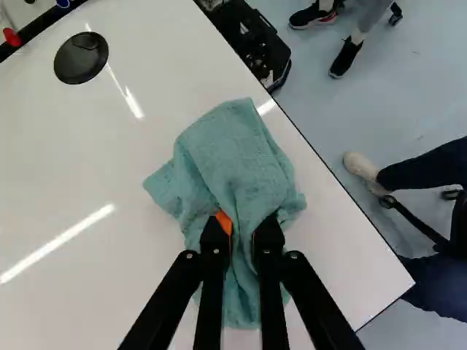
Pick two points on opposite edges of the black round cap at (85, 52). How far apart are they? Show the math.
Real size ≈ 9.0 cm
Edge pixels: (59, 79), (102, 36)
Size in the image = √((102 − 59)² + (79 − 36)²) = 61 px
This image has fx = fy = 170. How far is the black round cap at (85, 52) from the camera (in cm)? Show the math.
Distance = focal length × real size / size in the image = 170 × 9.0 / 61 = 25.1 cm
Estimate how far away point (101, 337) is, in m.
0.202
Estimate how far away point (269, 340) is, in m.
0.078
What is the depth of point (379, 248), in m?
0.203
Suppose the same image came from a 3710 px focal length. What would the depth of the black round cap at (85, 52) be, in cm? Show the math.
Distance = focal length × real size / size in the image = 3710 × 9.0 / 61 = 547.4 cm
